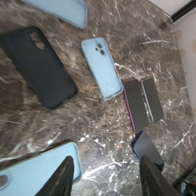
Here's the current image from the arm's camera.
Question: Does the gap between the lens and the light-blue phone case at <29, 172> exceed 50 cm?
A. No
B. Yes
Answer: A

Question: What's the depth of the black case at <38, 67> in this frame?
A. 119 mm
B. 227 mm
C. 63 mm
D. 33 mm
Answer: B

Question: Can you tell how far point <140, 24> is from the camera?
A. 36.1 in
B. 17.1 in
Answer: B

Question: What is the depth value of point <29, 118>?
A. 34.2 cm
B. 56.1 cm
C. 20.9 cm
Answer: C

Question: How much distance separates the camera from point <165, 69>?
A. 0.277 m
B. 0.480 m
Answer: B

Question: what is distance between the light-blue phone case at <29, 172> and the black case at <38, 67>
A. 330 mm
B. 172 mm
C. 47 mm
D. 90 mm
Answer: B

